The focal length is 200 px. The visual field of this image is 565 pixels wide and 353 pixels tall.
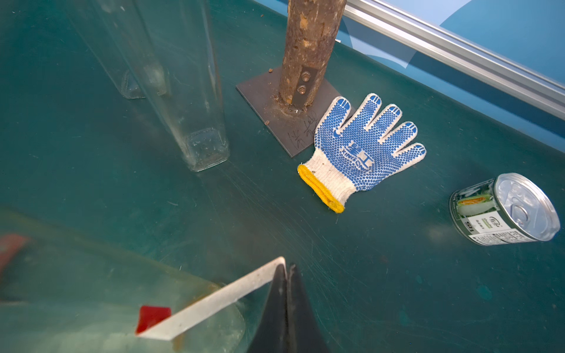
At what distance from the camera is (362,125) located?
12.61 inches

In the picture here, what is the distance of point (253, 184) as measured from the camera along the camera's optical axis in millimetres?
257

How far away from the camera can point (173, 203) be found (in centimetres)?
22.9

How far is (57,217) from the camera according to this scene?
20.4cm

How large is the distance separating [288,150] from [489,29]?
0.367 metres

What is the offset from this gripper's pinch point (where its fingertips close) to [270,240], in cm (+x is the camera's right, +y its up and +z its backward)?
(-1.5, -3.2, -13.6)

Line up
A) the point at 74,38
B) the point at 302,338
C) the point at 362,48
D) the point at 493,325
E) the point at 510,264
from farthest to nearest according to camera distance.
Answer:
the point at 362,48
the point at 74,38
the point at 510,264
the point at 493,325
the point at 302,338

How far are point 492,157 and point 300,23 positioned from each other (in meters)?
0.410

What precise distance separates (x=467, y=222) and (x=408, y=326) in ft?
0.496

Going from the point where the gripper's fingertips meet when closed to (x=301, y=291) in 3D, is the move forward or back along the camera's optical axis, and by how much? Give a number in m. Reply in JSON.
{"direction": "back", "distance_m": 0.020}

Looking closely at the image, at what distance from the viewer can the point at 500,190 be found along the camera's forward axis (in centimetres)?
23.7

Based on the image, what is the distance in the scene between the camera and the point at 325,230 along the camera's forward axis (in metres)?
0.247

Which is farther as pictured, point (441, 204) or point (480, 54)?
point (480, 54)

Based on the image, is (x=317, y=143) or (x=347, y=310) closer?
(x=347, y=310)

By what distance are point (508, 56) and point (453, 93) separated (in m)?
0.083

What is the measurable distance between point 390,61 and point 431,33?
8.4 centimetres

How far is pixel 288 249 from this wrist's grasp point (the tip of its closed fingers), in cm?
14.1

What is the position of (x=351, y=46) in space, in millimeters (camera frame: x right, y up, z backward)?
(142, 227, -409)

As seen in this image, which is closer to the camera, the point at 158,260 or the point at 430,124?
the point at 158,260

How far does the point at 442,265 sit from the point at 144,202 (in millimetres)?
371

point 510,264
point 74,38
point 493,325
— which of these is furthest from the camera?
point 74,38

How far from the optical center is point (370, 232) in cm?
25.6

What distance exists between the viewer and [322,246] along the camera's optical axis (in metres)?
0.238

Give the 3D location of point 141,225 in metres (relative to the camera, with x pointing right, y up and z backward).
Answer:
(-0.153, -0.062, -0.215)

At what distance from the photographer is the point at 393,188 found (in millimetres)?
290

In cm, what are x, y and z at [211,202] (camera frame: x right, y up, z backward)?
(-8.6, -4.2, -23.8)

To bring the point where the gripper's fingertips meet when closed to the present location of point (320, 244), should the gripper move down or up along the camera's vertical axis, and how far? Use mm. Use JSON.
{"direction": "down", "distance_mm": 39}
